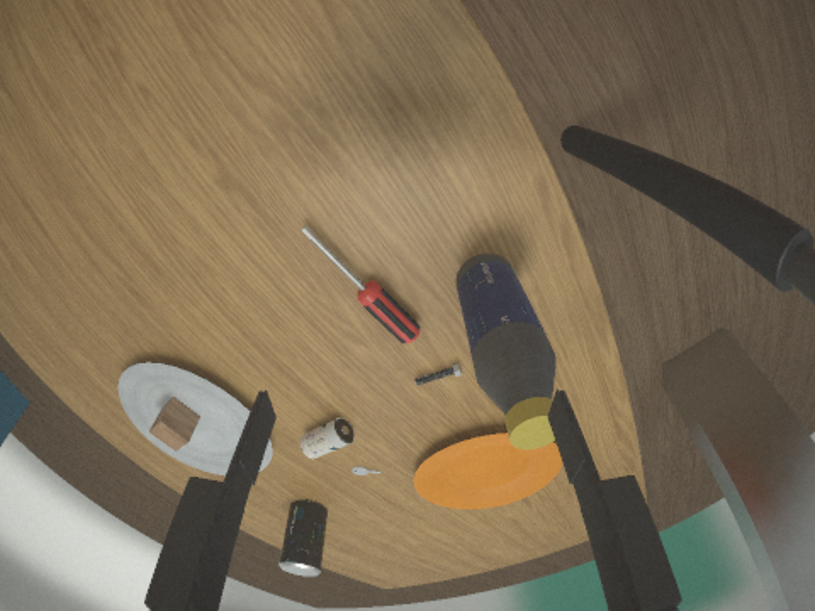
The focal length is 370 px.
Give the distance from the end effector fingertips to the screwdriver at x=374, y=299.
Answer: 173mm
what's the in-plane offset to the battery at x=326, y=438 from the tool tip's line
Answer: Left: 97mm / down: 230mm
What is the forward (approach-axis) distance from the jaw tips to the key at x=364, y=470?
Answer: 191mm
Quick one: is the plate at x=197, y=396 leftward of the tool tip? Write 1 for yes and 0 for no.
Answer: 1
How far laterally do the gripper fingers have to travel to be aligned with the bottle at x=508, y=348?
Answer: Right: 55mm
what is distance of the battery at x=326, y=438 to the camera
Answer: 390mm
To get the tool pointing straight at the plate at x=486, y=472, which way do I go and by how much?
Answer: Right: 104mm / down: 353mm
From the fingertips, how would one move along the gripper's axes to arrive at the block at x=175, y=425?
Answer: Left: 292mm / down: 216mm / forward: 148mm
